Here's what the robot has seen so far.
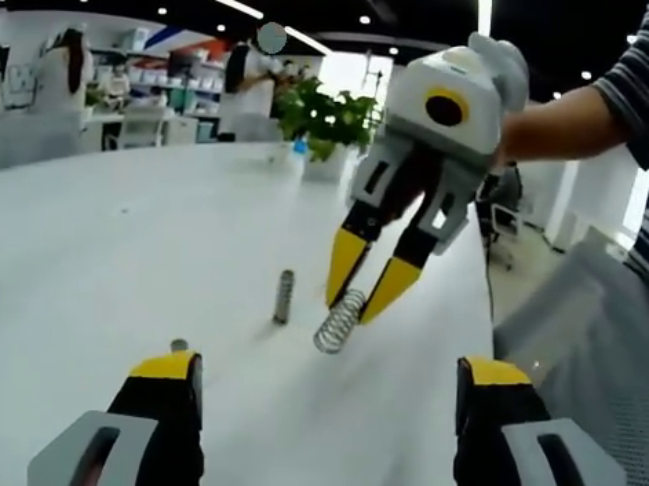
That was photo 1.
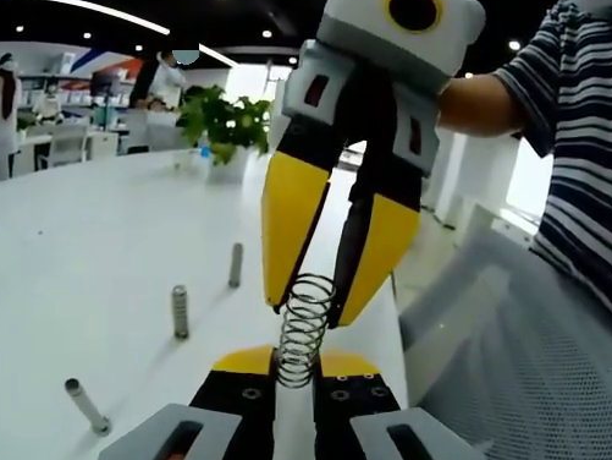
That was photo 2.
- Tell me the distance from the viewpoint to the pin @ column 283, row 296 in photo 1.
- 0.27 m
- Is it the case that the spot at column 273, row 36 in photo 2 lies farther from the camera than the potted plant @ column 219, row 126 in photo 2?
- Yes
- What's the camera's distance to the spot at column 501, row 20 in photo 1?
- 2.31 m
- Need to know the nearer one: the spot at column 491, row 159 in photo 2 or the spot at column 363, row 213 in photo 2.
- The spot at column 363, row 213 in photo 2
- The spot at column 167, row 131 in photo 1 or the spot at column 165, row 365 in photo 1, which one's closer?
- The spot at column 165, row 365 in photo 1
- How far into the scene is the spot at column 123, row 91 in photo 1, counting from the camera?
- 2.70 m
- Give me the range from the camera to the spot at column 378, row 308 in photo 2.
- 0.33 m
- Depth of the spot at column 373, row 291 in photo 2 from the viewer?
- 0.08 m
